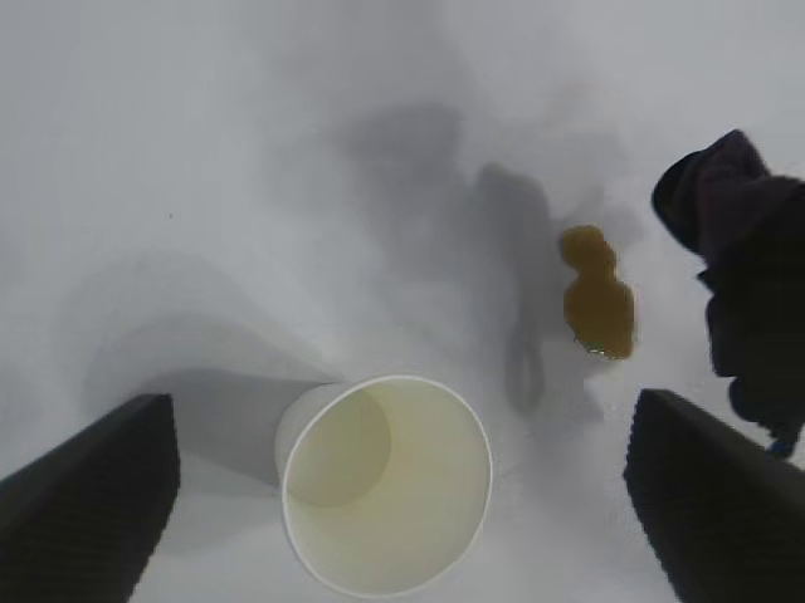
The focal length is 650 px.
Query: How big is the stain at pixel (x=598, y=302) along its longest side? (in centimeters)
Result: 6.2
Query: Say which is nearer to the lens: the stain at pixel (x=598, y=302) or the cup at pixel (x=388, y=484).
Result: cup
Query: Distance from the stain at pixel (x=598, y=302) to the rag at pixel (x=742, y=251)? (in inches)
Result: 4.7
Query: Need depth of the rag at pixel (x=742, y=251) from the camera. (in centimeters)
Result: 19.8
